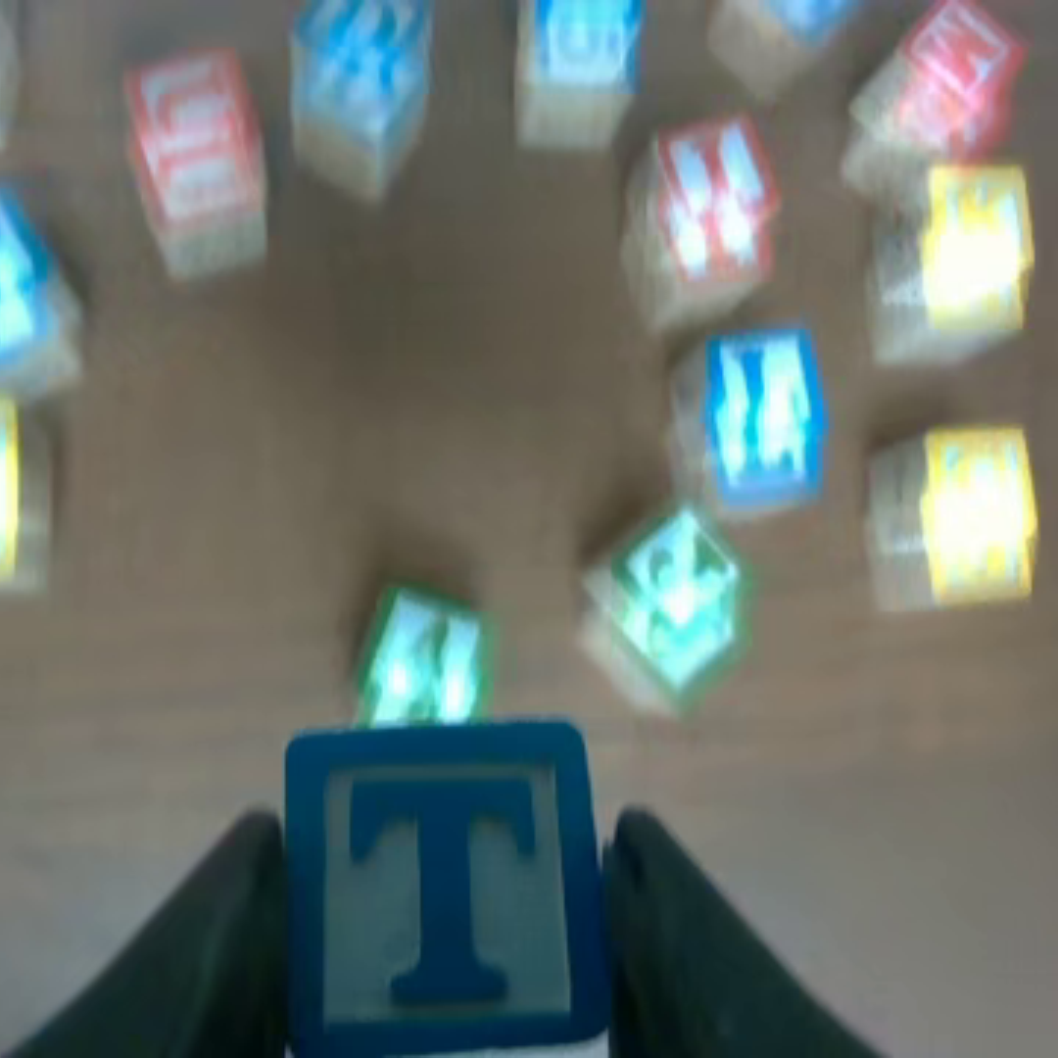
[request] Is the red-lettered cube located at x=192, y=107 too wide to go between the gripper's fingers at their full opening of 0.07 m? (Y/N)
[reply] N
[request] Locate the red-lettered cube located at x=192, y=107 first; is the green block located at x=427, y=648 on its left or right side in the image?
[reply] right
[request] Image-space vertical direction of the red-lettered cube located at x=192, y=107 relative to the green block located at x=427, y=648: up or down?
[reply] up
